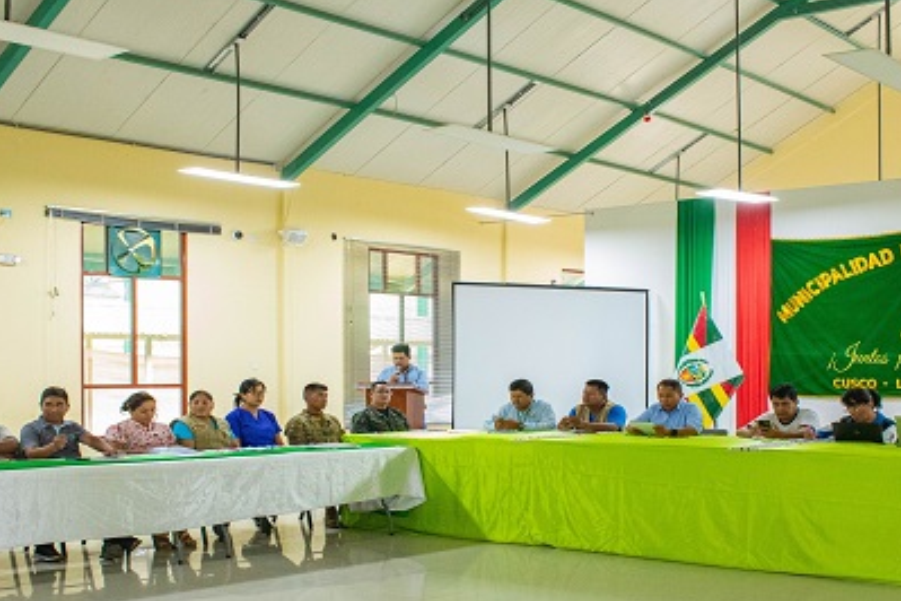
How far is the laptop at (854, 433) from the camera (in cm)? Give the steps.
Endpoints: (832, 431), (883, 433)
Physical span ≈ 26.5 cm
Apparent span = √((883 - 832)² + (433 - 431)²) = 51 px
Focal length ≈ 1160 px
Depth = focal length · physical span / apparent span = 1160 · 26.5 / 51 = 602.7 cm
